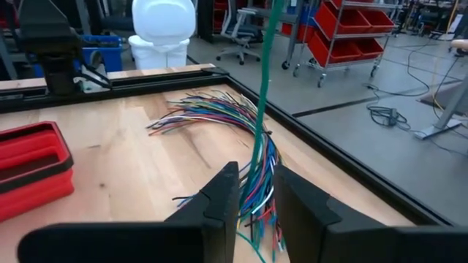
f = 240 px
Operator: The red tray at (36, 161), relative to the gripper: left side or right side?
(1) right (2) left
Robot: (2)
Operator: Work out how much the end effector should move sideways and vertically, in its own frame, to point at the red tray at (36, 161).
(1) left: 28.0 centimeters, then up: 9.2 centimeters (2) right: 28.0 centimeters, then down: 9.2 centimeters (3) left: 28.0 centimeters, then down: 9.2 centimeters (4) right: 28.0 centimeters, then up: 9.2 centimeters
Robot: (3)
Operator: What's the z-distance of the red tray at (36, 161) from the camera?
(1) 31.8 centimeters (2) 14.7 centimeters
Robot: (1)
